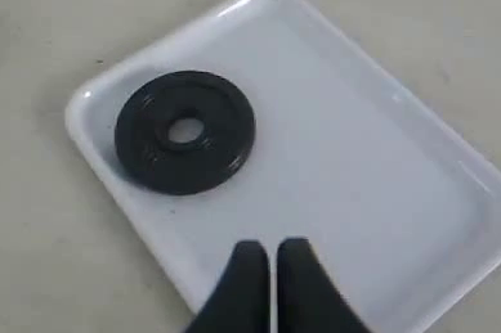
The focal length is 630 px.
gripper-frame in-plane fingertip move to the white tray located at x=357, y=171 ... 0.055 m right; 0.104 m down.
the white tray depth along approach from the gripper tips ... 0.263 m.
